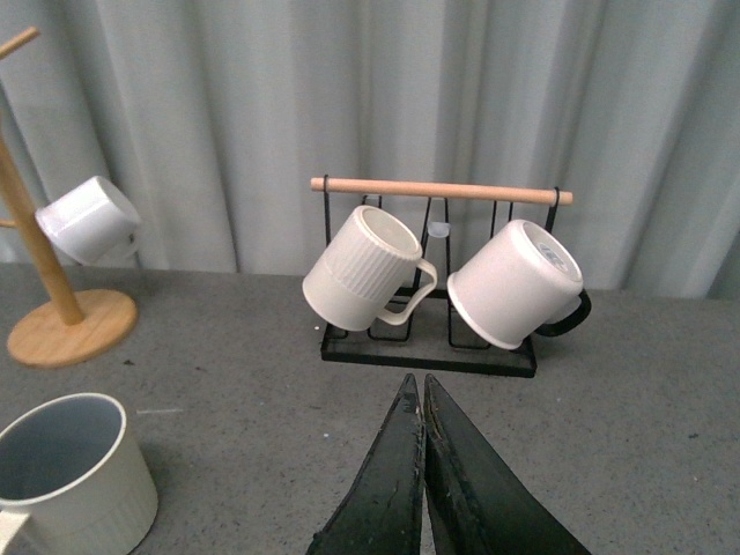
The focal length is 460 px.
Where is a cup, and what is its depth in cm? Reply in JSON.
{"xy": [374, 253], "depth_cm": 40.2}
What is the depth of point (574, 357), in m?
0.500
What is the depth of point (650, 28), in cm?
46.6
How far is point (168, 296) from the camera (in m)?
0.592
